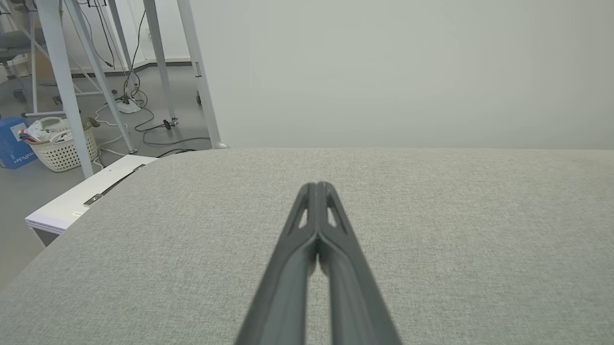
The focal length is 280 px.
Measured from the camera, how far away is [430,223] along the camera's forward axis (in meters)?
0.290

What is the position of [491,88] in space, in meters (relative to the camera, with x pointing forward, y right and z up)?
(0.584, 0.387, 0.176)

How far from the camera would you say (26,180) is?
118.6 centimetres

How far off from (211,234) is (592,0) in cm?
74.4

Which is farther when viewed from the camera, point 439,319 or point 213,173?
point 213,173

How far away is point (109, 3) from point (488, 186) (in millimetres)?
2604

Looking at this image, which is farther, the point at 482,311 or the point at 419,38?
the point at 419,38

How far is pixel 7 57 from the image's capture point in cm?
175.6

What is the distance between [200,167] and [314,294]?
288 millimetres

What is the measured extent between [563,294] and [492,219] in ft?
0.294

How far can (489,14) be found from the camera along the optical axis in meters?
0.515

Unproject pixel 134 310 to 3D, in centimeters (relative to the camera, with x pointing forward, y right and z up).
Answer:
(23.0, -14.5, -11.6)

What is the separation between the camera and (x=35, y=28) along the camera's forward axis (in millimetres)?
1747

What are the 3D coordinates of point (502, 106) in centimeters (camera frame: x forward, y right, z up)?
(59.9, 42.2, 14.2)

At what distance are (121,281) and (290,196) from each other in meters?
0.191

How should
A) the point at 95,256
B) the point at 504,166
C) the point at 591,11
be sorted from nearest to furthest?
1. the point at 95,256
2. the point at 504,166
3. the point at 591,11

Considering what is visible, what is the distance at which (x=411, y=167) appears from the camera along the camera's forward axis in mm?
393

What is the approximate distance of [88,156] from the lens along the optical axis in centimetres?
100.1

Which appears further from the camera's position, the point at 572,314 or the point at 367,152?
the point at 367,152

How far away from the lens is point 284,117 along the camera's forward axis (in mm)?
697

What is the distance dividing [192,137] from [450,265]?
4.584 feet

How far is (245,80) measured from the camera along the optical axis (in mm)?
661

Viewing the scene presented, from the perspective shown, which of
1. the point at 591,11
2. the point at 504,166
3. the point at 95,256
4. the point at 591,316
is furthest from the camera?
the point at 591,11
